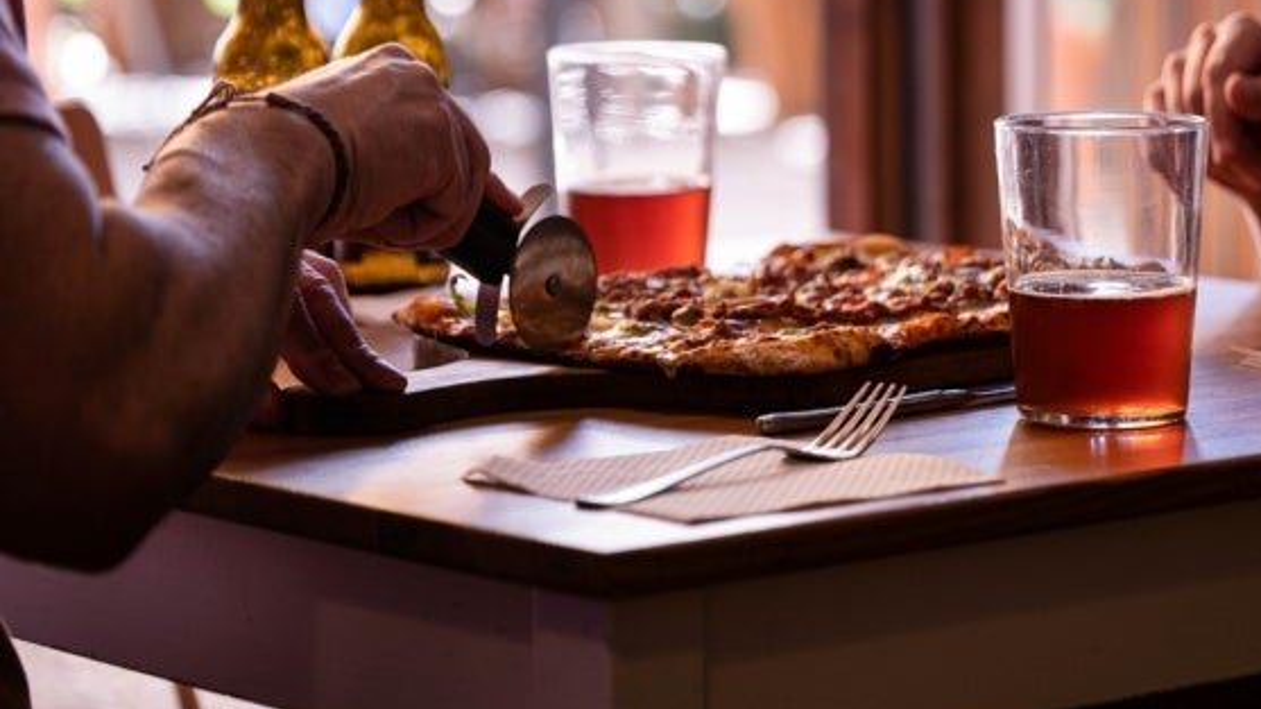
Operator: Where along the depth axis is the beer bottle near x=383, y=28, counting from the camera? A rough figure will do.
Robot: 218cm.
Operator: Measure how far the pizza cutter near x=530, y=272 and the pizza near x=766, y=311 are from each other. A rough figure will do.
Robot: 13cm.
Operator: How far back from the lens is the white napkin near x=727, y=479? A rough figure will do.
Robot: 159cm.
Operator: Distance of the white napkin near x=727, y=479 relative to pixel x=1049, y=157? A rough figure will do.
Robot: 25cm.
